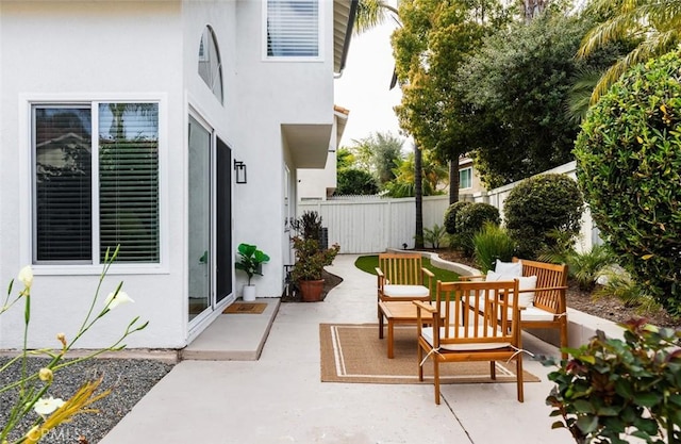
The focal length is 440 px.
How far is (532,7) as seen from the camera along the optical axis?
45.0 ft

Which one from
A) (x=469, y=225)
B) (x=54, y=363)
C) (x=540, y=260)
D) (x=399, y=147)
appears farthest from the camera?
(x=399, y=147)

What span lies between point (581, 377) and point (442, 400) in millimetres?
2377

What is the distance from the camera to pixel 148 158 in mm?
4629

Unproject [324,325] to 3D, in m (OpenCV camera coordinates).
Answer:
(-0.23, 1.45, 6.25)

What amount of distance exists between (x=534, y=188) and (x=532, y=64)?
5.29 m

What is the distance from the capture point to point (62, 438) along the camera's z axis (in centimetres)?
290

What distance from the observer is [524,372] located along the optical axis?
4.42m

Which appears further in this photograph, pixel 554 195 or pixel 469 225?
pixel 469 225

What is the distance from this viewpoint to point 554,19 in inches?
470

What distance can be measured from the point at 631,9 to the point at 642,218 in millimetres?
7903

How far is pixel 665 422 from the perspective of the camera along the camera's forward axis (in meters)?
1.38

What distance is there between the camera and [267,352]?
4.94 m

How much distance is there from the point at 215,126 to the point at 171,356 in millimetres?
3046

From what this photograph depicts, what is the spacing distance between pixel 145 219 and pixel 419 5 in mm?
13763

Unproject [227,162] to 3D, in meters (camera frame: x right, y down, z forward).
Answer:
(-1.77, -0.93, 6.94)

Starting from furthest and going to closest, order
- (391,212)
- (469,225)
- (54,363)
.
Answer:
(391,212), (469,225), (54,363)

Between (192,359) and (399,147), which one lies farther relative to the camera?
(399,147)

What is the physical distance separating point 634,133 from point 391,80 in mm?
17023

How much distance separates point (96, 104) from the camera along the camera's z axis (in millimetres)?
4594

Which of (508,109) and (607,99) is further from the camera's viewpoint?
(508,109)

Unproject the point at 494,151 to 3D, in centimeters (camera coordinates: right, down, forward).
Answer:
(491, -224, 1422)

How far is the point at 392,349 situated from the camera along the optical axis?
15.9 feet
